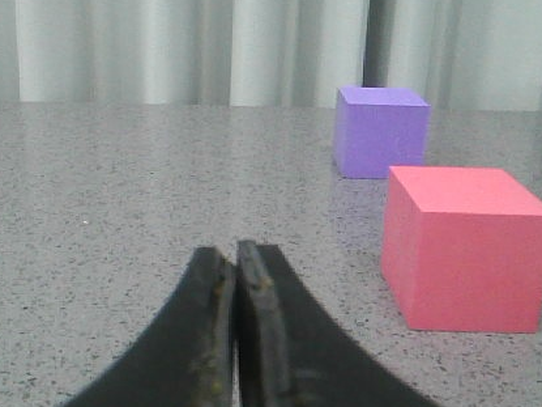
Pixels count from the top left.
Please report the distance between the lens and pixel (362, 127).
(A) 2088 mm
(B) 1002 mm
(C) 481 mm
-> C
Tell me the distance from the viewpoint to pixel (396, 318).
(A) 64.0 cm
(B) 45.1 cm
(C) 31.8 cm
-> C
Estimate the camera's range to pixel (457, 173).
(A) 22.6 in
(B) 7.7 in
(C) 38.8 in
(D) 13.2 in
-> D
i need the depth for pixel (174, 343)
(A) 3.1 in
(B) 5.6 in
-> A
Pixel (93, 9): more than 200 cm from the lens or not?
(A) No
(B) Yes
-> A
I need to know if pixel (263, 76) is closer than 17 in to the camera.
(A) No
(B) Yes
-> A
